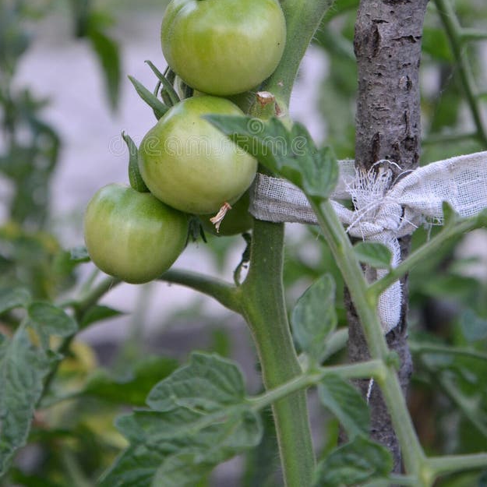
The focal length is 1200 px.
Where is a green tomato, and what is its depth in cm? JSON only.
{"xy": [224, 38], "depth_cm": 48.9}
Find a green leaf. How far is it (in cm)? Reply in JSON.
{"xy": [284, 152], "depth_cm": 45.8}
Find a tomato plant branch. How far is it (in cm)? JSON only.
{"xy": [372, 333], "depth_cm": 44.1}
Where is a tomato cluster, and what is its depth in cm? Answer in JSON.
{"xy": [181, 137], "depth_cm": 48.3}
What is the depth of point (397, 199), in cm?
51.8
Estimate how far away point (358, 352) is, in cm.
53.3
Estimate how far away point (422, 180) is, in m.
0.520
